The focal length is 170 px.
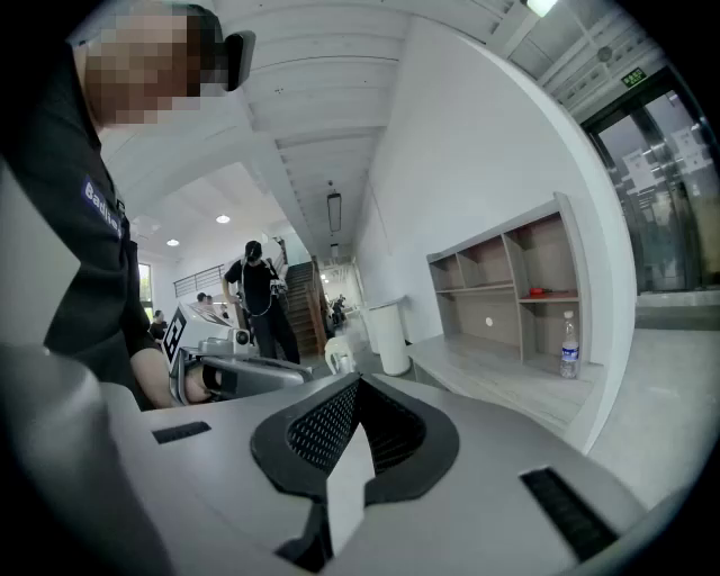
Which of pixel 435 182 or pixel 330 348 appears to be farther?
pixel 330 348

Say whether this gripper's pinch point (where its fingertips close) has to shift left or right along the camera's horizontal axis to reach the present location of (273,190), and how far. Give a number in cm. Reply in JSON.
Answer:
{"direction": "left", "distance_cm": 112.9}

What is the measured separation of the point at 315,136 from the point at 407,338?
269.1 centimetres

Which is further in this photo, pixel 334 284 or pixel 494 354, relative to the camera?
pixel 334 284

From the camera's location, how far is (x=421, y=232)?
1375 mm

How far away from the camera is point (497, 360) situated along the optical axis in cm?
61.1

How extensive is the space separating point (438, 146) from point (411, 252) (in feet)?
3.171

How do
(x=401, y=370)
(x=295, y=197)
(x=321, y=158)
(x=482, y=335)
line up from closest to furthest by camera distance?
(x=482, y=335) < (x=401, y=370) < (x=321, y=158) < (x=295, y=197)

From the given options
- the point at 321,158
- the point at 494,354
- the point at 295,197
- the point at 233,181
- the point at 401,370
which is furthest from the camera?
the point at 233,181

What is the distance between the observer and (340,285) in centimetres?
529.8

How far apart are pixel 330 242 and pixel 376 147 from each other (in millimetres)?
2818

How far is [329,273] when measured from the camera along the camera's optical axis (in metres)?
5.273

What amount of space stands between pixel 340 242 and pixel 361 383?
4.570 m

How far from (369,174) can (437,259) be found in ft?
6.264

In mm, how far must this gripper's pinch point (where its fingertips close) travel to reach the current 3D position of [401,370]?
1673

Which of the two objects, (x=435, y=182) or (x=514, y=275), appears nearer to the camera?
(x=514, y=275)

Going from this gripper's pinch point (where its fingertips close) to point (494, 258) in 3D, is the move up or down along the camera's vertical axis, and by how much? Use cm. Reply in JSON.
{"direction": "up", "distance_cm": 21.0}

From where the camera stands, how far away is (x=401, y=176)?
4.616 feet

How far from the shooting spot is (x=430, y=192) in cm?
108.9

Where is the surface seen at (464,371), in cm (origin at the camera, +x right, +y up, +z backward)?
(45.3, -36.3, -63.6)

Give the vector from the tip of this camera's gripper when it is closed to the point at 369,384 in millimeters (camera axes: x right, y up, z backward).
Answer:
(12, -4, 12)

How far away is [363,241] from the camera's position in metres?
3.402

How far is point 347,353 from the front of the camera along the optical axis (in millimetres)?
1761

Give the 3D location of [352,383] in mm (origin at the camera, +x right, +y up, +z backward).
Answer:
(-5, -58, -97)

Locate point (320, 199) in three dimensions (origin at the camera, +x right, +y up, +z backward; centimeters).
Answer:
(-67.6, 148.9, -258.5)

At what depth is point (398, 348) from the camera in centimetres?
157.0

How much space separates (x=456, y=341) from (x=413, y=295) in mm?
881
